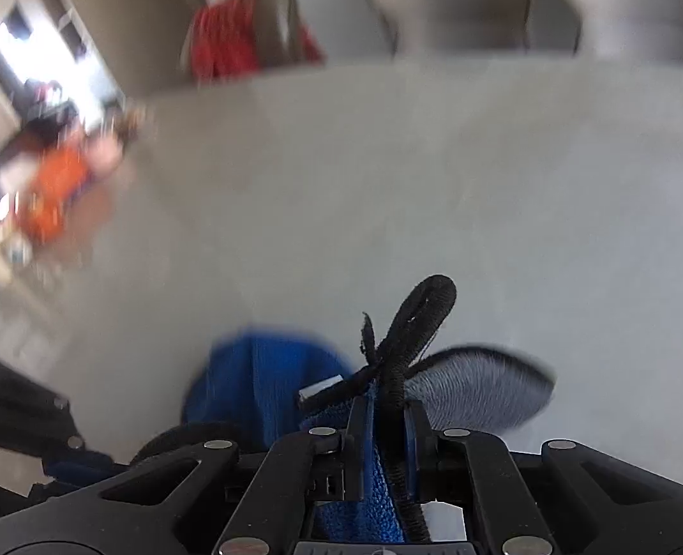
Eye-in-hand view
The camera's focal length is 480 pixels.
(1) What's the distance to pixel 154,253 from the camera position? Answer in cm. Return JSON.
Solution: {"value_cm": 53.0}
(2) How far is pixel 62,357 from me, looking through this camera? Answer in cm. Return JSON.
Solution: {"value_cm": 46.8}
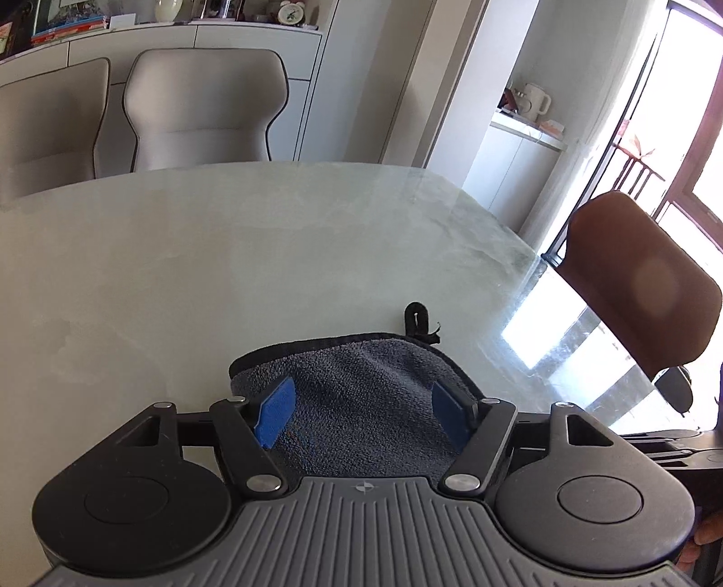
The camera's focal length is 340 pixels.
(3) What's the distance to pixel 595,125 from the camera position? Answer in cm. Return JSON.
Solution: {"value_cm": 148.6}
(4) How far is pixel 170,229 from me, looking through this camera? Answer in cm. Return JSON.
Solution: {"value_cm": 27.2}
